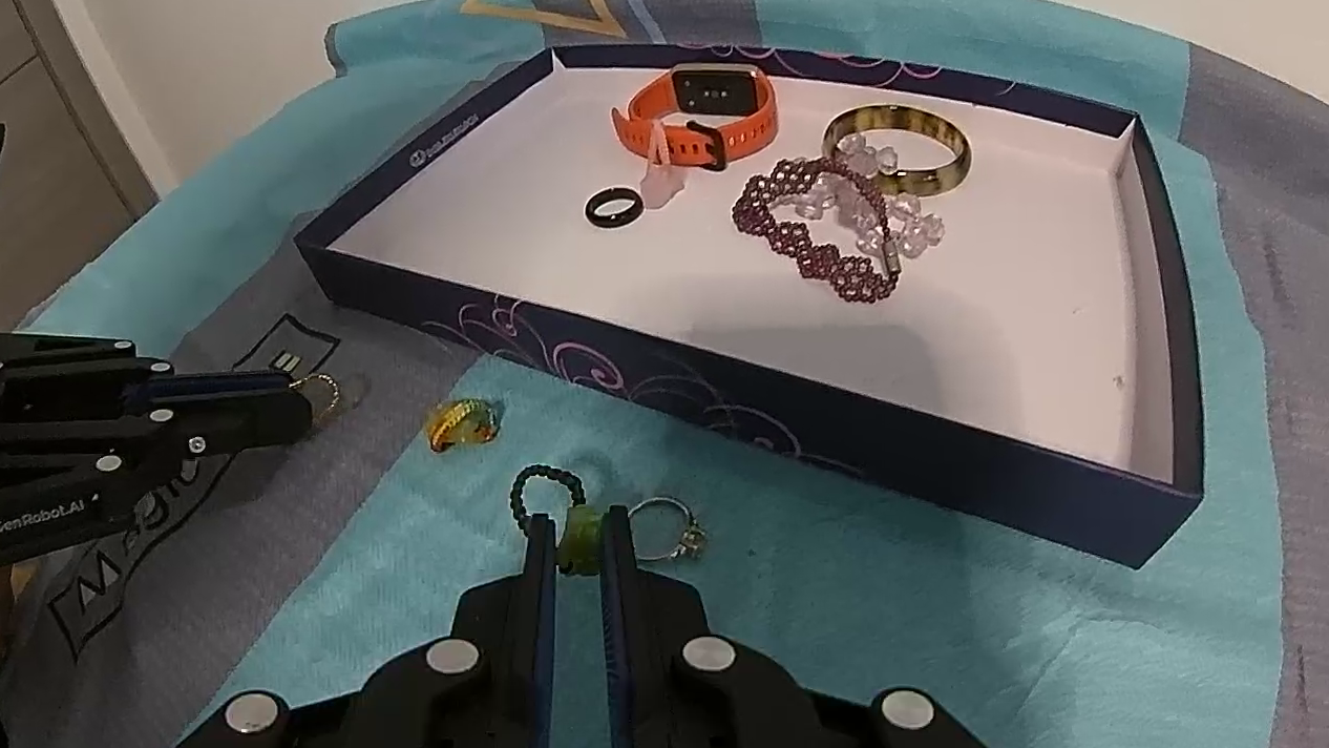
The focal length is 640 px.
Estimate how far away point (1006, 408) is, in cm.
14.1
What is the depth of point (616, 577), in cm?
9.8
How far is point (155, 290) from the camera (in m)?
0.319
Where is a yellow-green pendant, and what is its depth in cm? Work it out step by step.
Pixel: (579, 542)
Endpoints: (578, 575), (581, 504)
Apparent span = sqrt((581 - 578)^2 + (575 - 504)^2) = 71 px
Physical span ≈ 1.6 cm
Depth = focal length * physical span / apparent span = 640 * 1.6 / 71 = 14.4 cm
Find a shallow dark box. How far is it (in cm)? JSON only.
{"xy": [779, 404], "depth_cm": 13.8}
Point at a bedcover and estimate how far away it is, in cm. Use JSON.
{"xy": [935, 656], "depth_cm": 10.9}
